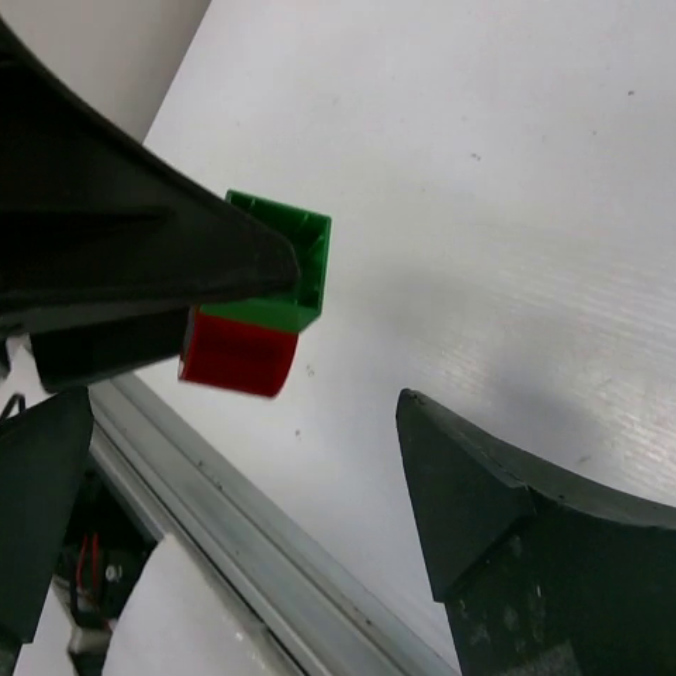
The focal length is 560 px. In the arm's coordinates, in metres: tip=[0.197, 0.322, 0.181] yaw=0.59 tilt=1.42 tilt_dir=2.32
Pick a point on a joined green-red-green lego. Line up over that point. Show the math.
Joined green-red-green lego: at (293, 310)
Where the gripper would land: (504, 494)
Error right in the picture ~ 0.014 m, after correcting for the viewing angle (in raw pixels, the point is left of the landing spot)
Error up in the picture ~ 0.027 m
Picture right, in the arm's axes = (cos(yaw), sin(yaw)) = (cos(0.59), sin(0.59)) = (0.831, 0.556)
Picture up, in the arm's axes = (-sin(yaw), cos(yaw)) = (-0.556, 0.831)
Move = error right * picture right + error up * picture up = 0.014 * (0.831, 0.556) + 0.027 * (-0.556, 0.831) = (-0.003, 0.030) m
Goal = tip + move = (0.197, 0.322) + (-0.003, 0.030) = (0.194, 0.352) m
Length of the move = sqrt((-0.003)**2 + 0.030**2) = 0.030 m
Lined up to begin with (within 0.02 m)? 0.030 >= 0.02, so no
